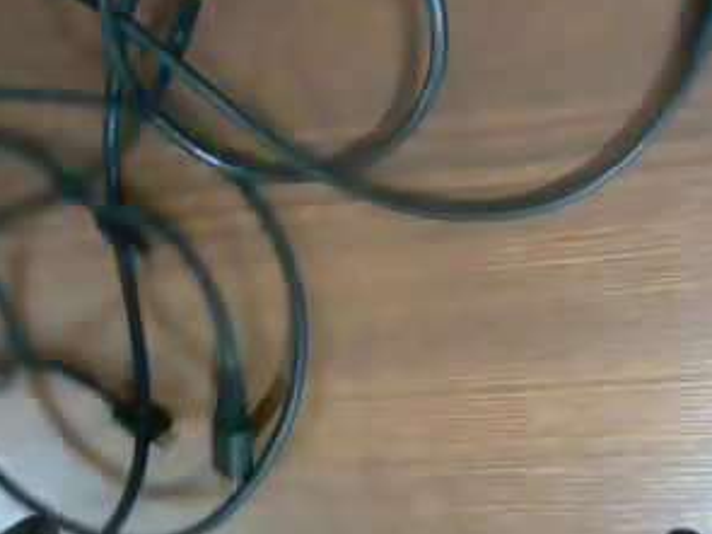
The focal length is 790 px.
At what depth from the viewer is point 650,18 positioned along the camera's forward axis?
0.26 metres

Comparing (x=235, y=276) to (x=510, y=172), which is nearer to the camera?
(x=510, y=172)

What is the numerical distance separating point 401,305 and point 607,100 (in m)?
0.10

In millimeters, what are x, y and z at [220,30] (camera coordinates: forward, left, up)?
(301, 51, 90)

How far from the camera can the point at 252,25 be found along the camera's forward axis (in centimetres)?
29.7

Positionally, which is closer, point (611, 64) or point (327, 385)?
point (611, 64)

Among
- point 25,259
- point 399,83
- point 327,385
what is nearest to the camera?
point 399,83

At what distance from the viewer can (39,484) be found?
0.35 metres

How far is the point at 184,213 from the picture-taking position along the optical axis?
31.4cm

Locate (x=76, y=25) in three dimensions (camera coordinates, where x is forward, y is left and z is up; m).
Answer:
(0.316, 0.112, 0.096)

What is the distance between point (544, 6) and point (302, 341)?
151 mm

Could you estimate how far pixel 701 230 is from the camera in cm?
26.4

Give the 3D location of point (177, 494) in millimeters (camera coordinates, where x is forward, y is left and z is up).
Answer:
(330, 76, -96)

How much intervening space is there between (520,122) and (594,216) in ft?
0.14

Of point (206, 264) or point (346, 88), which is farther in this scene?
point (206, 264)

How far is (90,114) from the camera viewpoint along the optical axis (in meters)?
0.32

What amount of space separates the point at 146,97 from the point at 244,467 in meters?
0.15

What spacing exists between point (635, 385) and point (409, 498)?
0.10 m

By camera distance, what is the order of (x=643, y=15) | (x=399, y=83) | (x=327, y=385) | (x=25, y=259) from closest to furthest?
(x=643, y=15)
(x=399, y=83)
(x=327, y=385)
(x=25, y=259)

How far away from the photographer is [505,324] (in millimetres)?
285

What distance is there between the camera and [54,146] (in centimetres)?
32.6

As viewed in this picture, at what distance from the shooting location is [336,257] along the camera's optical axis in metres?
0.30

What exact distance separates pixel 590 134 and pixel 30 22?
226 mm
